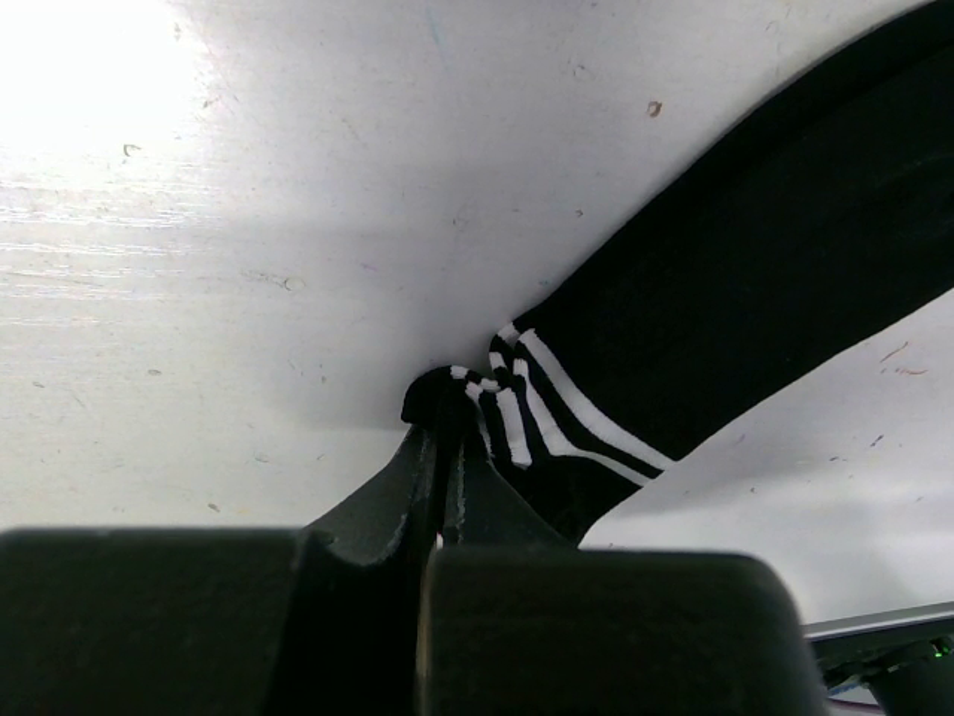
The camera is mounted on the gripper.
you're the gripper. is the black sock located at (744, 282) less than 0.04 m from your fingertips? (yes/no) Answer: no
